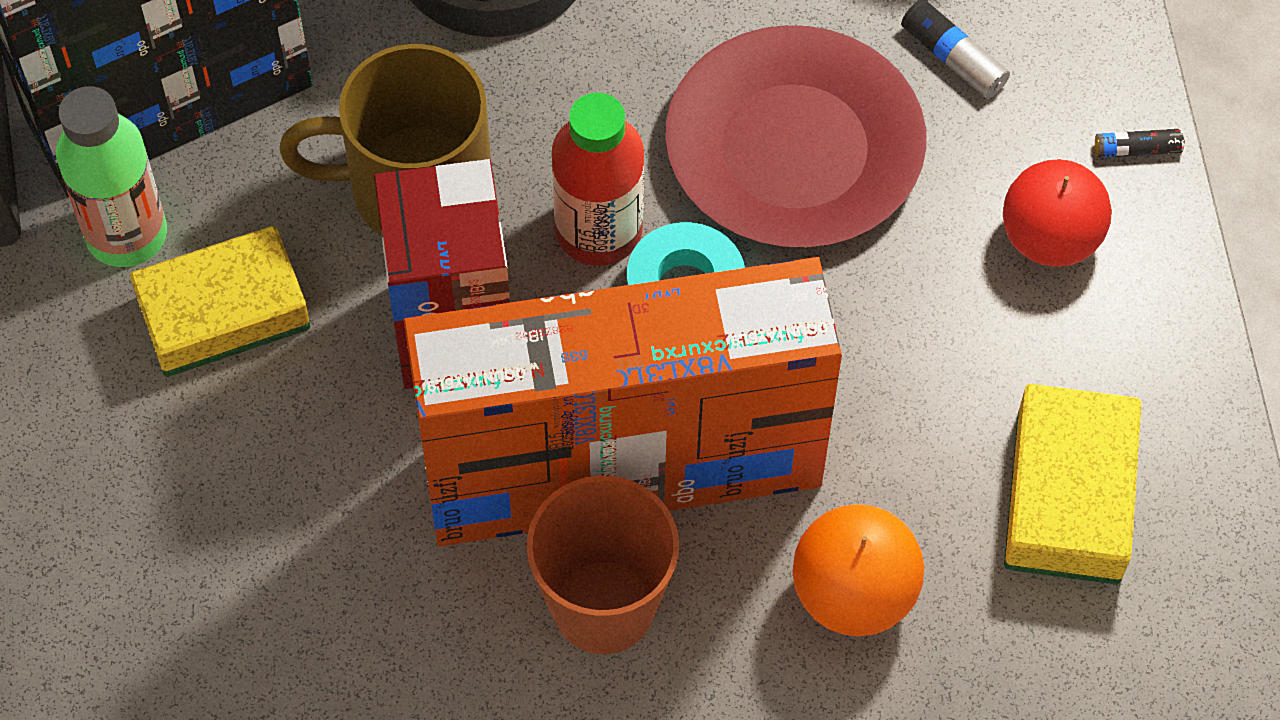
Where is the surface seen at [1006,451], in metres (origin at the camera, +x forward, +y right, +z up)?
(1.512, 0.202, -0.050)

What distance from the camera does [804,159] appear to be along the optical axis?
5.227 ft

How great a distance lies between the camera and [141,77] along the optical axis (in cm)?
152.4

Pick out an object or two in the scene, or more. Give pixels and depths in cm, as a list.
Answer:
- box [626,394]: 135.9 cm
- bottle [598,182]: 148.8 cm

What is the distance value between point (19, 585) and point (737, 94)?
499 millimetres

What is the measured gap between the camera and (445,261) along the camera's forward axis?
4.670ft

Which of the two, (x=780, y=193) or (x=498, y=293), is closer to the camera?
(x=498, y=293)

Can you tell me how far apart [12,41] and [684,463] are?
16.44 inches

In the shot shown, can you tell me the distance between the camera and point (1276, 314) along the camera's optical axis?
230.1 centimetres

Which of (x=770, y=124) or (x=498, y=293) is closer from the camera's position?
(x=498, y=293)

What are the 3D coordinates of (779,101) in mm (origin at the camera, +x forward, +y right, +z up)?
(1611, 82, 152)

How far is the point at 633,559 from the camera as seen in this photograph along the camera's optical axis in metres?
1.463

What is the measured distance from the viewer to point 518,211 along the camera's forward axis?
1.581 meters

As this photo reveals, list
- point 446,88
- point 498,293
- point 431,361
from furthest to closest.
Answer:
point 446,88
point 498,293
point 431,361

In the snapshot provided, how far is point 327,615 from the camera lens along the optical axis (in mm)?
1465

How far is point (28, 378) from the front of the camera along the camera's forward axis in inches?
60.20

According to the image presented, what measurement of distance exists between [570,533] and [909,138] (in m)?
0.327

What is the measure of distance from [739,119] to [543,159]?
117 millimetres
